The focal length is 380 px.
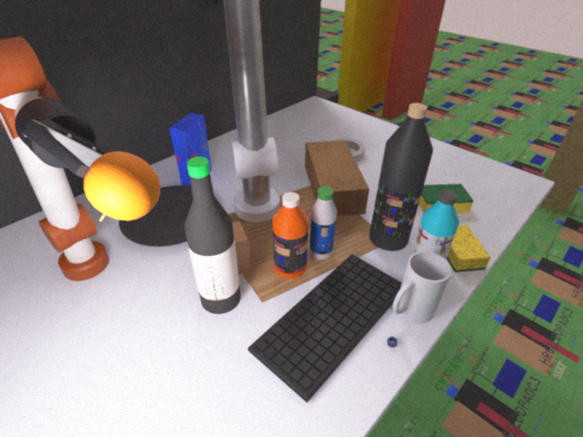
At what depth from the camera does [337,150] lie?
1027 millimetres

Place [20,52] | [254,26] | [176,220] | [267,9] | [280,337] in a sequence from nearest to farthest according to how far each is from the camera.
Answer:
[20,52] → [280,337] → [254,26] → [176,220] → [267,9]

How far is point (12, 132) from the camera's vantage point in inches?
21.12

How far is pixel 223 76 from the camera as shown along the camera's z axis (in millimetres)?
1153

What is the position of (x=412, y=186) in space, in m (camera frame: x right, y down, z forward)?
(0.229, -0.060, 0.730)

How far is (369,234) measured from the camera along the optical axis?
2.889 feet

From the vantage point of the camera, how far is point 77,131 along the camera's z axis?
1.616 ft

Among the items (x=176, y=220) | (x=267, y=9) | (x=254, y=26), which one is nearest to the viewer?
(x=254, y=26)

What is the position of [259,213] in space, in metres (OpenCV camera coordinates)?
(-0.075, -0.013, 0.887)

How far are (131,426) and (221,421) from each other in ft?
0.42

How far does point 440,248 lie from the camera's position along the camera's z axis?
730 millimetres

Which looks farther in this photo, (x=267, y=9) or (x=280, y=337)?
(x=267, y=9)

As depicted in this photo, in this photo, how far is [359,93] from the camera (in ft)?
8.97

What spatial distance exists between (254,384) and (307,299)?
18.0 centimetres

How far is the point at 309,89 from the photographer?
1470 millimetres

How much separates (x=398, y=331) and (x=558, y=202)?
5.613 feet

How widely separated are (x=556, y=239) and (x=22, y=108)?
206.8cm

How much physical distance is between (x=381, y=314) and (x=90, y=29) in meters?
0.85

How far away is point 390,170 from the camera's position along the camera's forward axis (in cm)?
72.5

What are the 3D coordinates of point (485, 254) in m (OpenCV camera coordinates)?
(0.394, 0.073, 0.779)

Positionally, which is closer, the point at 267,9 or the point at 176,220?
the point at 176,220

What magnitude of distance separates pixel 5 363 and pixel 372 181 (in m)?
0.87
